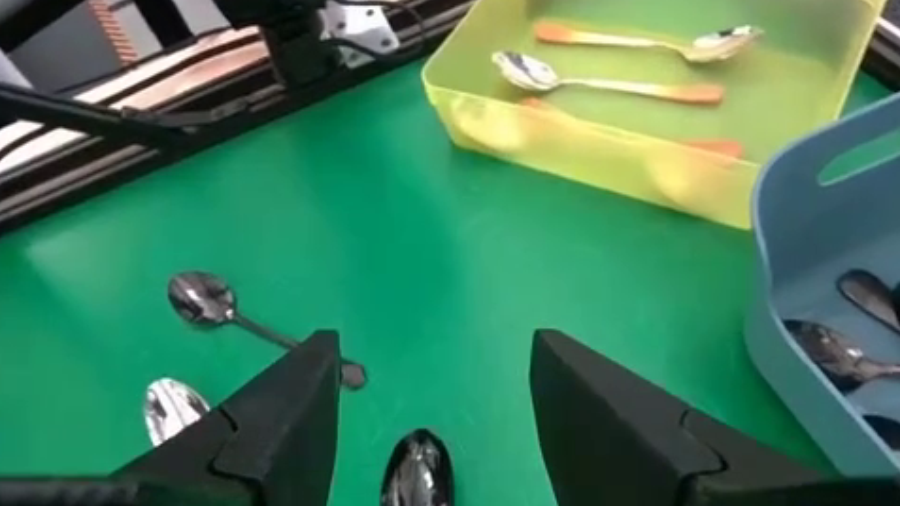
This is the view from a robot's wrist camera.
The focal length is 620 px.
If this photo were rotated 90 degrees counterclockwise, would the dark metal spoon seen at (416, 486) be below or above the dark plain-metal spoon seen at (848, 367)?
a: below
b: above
a
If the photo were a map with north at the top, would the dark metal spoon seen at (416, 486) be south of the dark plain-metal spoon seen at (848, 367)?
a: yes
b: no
a
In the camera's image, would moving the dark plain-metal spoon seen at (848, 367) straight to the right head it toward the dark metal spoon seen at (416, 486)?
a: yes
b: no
b
